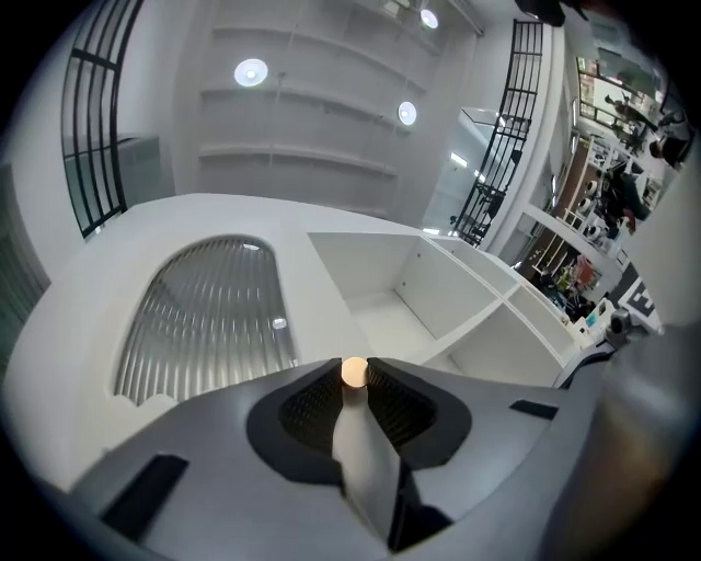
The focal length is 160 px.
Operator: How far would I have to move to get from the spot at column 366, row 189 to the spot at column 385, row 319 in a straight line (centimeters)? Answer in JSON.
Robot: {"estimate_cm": 402.6}
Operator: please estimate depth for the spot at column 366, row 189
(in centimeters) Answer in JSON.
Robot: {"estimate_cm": 377.1}
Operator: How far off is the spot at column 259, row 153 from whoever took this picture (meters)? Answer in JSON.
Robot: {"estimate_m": 2.415}
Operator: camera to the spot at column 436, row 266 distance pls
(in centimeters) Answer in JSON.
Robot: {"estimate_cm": 47.5}
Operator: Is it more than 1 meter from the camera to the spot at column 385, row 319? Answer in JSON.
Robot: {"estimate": false}
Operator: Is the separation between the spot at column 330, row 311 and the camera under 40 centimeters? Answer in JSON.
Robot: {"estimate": true}
